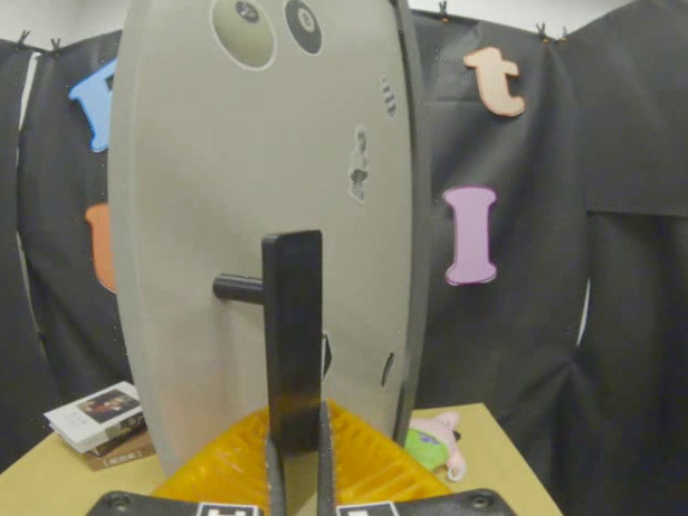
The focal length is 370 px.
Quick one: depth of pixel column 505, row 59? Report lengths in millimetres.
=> ~345 mm
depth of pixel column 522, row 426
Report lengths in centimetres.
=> ~41.6 cm
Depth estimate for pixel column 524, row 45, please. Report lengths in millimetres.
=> ~343 mm
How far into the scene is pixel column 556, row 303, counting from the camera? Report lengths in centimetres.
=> ~38.7 cm
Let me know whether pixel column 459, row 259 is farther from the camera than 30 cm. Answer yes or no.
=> Yes
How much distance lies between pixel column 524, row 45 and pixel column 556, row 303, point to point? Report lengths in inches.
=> ~14.5 in
